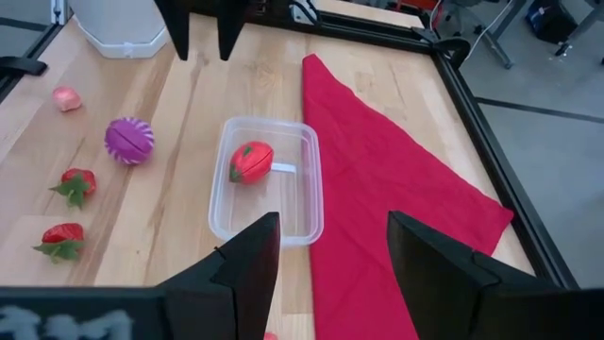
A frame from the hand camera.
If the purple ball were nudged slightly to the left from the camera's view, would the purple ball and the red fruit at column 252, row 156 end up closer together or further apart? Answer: further apart
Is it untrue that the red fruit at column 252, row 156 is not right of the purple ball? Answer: yes
